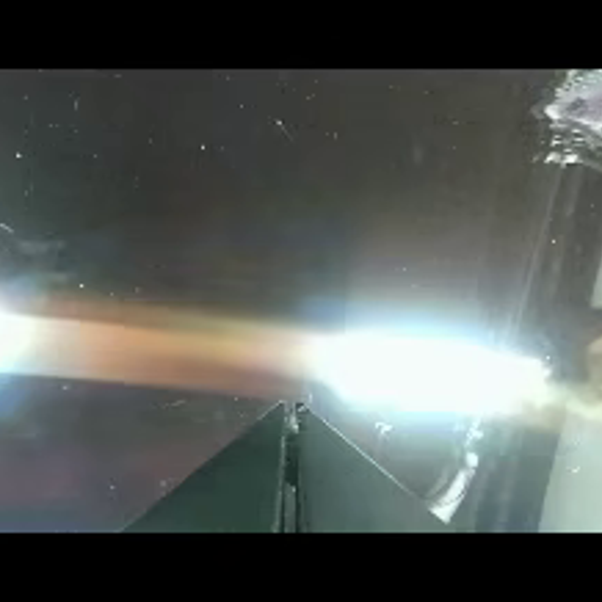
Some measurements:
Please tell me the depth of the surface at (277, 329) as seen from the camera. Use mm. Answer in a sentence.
The camera sees the surface at (277, 329) at a depth of 412mm.
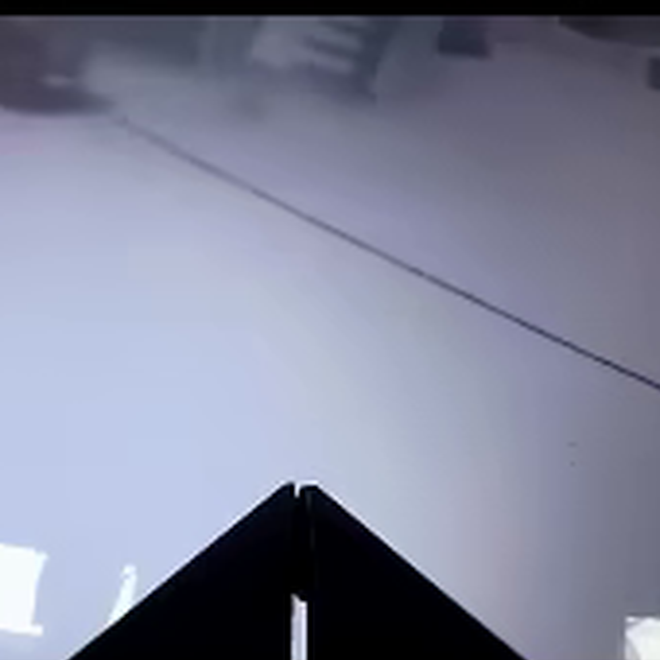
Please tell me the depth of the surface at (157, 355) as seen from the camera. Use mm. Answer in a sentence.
The camera sees the surface at (157, 355) at a depth of 479mm.
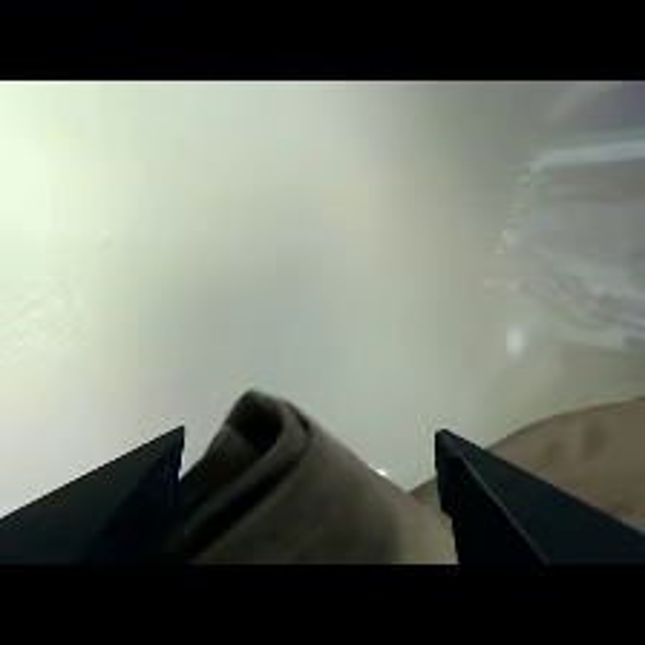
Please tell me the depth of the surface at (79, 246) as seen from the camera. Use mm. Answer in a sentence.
The camera sees the surface at (79, 246) at a depth of 155mm.
